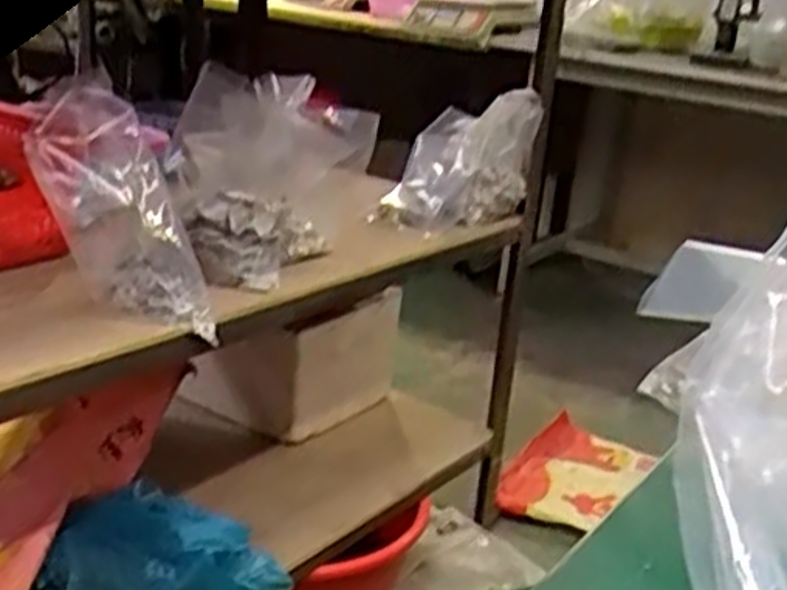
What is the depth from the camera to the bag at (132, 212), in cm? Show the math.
Opposite edges: (81, 78), (209, 345)
Real size across the view ≈ 30.8 cm
Size in the image = √((209 - 81)² + (345 - 78)²) = 296 px
Focal length ≈ 990 px
Depth = focal length × real size / size in the image = 990 × 30.8 / 296 = 103.0 cm
